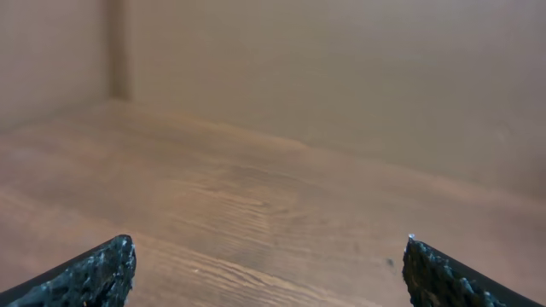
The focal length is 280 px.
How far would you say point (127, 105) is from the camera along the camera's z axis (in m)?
0.682

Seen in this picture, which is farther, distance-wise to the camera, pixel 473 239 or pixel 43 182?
pixel 473 239

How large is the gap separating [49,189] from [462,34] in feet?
2.317

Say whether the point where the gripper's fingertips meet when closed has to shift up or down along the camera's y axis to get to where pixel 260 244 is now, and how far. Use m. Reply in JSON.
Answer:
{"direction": "down", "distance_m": 0.078}

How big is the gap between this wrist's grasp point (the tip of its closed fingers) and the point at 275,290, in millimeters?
221

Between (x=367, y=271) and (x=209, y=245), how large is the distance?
190 millimetres

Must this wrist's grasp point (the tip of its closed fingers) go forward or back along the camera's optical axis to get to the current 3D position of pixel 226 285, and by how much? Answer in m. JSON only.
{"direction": "forward", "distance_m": 0.189}

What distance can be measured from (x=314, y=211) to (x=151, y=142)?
0.335 m

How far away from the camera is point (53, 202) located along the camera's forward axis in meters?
0.352

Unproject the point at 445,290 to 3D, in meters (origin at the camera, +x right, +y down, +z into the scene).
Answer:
(0.046, 0.037, 0.074)

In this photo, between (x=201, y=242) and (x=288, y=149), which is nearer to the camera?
(x=201, y=242)

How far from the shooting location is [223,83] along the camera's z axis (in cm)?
63.7

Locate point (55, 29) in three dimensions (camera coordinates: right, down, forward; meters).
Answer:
(-0.438, -0.250, 0.550)

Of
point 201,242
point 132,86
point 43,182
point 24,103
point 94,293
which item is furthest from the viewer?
point 132,86

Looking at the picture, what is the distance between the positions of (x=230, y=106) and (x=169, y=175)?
26.4 cm

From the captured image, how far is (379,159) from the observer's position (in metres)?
0.617

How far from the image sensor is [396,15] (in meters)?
0.507

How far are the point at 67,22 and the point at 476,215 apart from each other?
869 mm

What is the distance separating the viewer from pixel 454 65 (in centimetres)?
51.6

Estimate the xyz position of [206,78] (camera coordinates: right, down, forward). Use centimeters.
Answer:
(-15.8, -17.4, 64.2)

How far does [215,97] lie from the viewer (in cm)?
65.5

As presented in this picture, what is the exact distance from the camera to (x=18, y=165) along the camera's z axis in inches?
16.01

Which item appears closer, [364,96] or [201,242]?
[201,242]

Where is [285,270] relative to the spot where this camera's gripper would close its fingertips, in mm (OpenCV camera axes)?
(14, 98, 217)

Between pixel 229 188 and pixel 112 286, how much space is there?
0.357 meters

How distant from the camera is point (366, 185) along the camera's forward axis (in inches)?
20.06

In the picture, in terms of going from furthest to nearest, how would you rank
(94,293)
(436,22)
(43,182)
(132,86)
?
(132,86) > (436,22) > (43,182) > (94,293)
